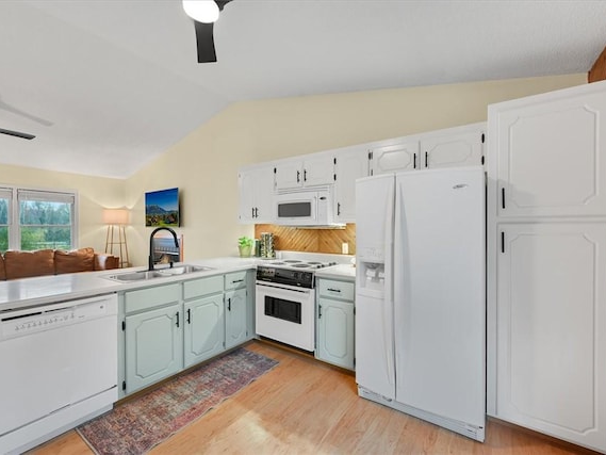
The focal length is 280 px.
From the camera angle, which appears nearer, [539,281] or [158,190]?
[539,281]

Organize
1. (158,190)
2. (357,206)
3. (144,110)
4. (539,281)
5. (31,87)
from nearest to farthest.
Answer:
(539,281), (357,206), (31,87), (144,110), (158,190)

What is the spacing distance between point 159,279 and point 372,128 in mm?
2556

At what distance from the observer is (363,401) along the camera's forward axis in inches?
86.2

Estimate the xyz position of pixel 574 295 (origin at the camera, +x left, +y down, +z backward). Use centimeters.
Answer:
(-157, 39, -158)

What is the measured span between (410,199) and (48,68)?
384 cm

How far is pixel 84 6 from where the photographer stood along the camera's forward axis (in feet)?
7.40

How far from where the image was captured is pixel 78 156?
5089mm

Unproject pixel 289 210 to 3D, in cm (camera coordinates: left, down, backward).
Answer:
(15, -19, -319)

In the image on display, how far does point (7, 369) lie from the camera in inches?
64.0

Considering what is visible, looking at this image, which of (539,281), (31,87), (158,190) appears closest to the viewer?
(539,281)

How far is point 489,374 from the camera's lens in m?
1.83

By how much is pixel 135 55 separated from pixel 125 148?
2.52m

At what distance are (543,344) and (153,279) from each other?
2.75 metres

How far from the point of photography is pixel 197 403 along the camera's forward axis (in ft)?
7.19

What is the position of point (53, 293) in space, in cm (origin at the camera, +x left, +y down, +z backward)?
(153, 41, -181)

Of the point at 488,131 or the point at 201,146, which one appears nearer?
the point at 488,131

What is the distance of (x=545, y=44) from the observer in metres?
1.77

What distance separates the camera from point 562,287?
1.61 meters

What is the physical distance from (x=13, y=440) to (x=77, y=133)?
13.6 ft

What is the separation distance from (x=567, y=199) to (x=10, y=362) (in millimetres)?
3286

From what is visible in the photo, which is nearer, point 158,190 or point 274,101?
point 274,101

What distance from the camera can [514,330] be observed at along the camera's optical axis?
1760 mm
